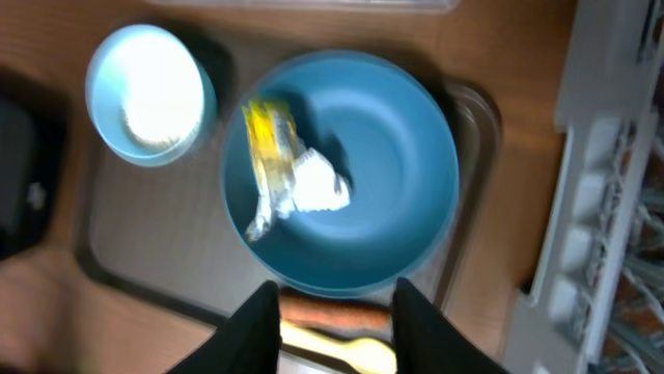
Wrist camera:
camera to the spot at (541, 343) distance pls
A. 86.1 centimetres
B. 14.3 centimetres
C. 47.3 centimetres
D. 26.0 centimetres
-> D
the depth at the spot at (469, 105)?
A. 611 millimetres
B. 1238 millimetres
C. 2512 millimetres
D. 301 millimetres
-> D
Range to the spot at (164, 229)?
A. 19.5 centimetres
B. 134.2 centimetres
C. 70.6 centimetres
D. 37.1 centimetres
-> D
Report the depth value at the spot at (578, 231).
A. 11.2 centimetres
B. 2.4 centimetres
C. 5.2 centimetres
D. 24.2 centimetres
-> D
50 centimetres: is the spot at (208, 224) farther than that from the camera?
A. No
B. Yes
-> A
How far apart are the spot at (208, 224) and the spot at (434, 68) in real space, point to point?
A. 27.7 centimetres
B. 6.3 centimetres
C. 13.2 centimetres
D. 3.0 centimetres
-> A
